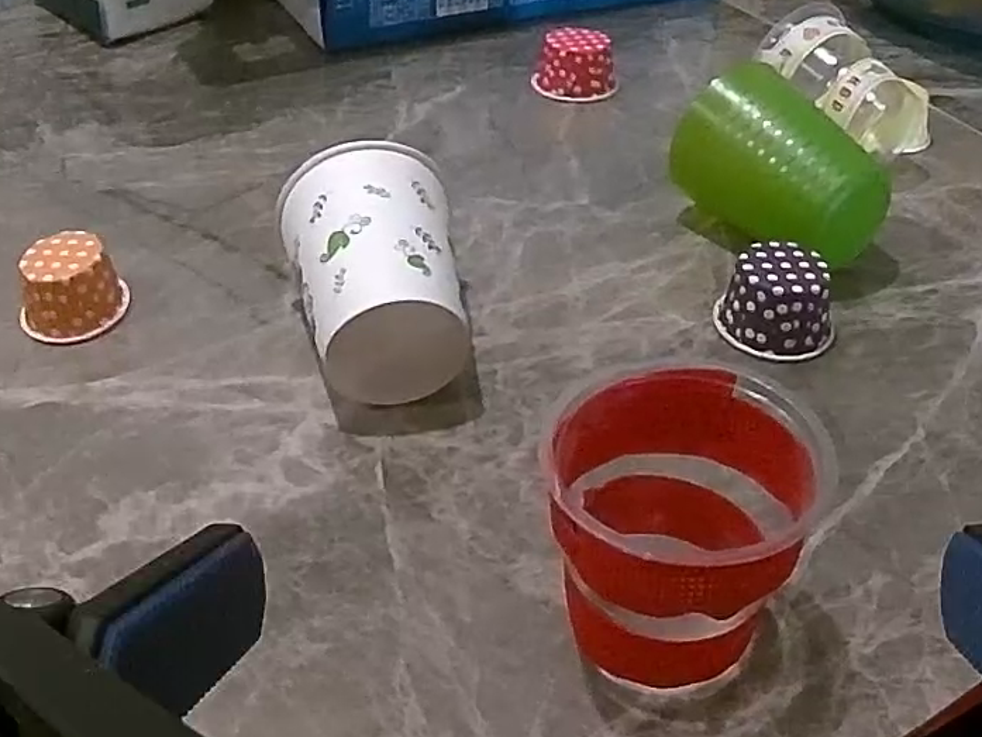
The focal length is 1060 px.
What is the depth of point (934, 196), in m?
0.53
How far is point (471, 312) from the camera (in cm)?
42.3
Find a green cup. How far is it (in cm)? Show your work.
Pixel: (760, 155)
Edge pixels: (694, 100), (862, 251)
Span in pixels = sqrt((862 - 694)**2 + (251 - 100)**2) = 226 px
True span ~ 9.8 cm
Depth = focal length * true span / span in pixels = 1060 * 9.8 / 226 = 46.0 cm
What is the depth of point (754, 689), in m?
0.28
